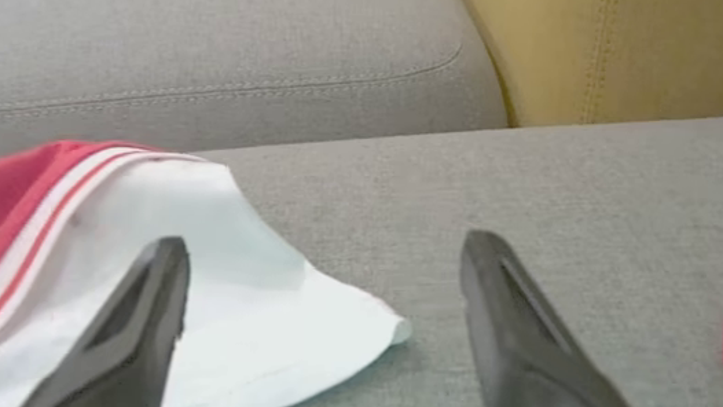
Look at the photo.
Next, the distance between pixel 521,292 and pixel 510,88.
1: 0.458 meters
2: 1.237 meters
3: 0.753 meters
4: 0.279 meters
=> 1: 0.458 meters
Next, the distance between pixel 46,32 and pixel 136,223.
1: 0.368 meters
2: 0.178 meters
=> 1: 0.368 meters
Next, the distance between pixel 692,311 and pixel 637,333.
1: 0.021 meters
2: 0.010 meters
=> 1: 0.021 meters
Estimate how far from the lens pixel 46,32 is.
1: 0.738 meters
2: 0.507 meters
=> 2: 0.507 meters
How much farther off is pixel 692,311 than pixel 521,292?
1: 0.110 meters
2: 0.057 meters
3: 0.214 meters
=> 1: 0.110 meters
